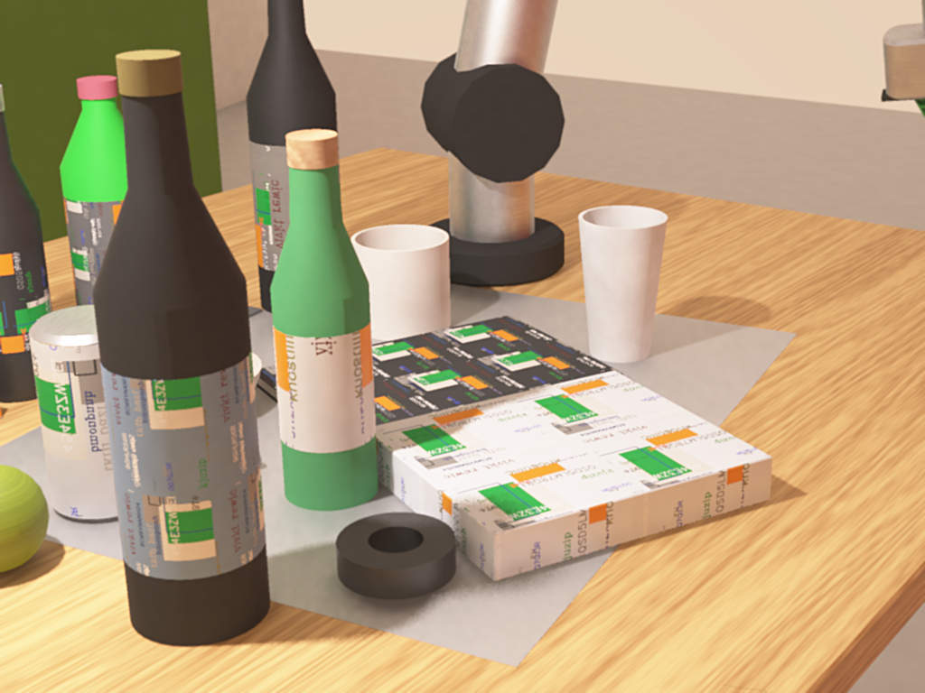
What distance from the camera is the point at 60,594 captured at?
0.792 m

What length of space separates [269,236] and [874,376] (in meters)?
0.511

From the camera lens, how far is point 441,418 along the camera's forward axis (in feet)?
3.077

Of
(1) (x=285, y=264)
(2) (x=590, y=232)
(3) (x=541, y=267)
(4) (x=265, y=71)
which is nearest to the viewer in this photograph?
(1) (x=285, y=264)

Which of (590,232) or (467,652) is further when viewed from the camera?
(590,232)

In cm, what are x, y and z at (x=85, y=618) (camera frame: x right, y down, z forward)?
(-20.5, 14.8, 76.7)

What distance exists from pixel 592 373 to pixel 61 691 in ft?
1.609

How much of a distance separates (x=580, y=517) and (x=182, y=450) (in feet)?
0.786

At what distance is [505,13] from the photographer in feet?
4.067

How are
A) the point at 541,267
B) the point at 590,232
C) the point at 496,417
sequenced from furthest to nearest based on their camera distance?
the point at 541,267 > the point at 590,232 > the point at 496,417

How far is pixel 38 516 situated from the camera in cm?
80.4

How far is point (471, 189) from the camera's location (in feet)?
4.244

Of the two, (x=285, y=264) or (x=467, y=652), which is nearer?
(x=467, y=652)

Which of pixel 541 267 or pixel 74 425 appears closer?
pixel 74 425

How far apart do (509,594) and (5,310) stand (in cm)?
46.6

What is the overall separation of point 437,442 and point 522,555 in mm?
127

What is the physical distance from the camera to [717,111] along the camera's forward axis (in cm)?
533.7

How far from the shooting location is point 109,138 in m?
1.088

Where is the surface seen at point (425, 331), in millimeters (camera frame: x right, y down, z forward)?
(-31, -12, 1169)

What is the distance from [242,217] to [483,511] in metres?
0.806

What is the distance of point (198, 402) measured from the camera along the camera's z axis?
693mm

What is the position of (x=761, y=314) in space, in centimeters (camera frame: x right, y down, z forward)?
(25.7, -2.8, 121.3)

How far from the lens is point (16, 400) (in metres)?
1.055
